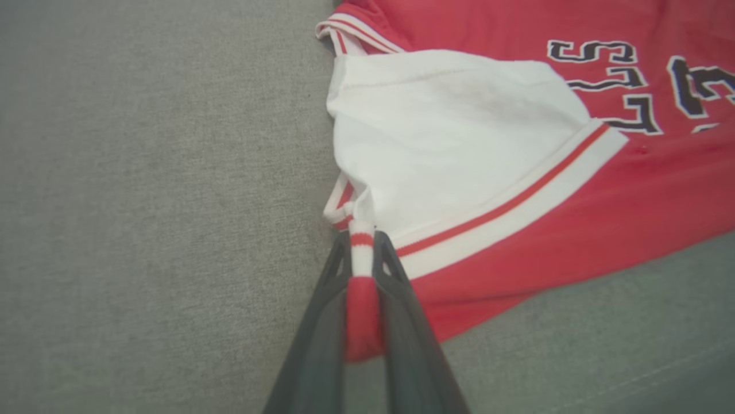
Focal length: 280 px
Guess how far pixel [546, 153] is from the lens. No need to be exact.
13 cm.

dist pixel [525, 349] to pixel [546, 153]? No need to be exact.
9 cm.

Is the distance from the camera to pixel [640, 104] smaller than the distance from the camera to pixel [209, 198]? Yes or no?
No.

Measured from the camera, is pixel [417, 396] farther than pixel [386, 147]? Yes or no?
No.

Find the depth of pixel [611, 118]. No need to be exact.
15 cm.

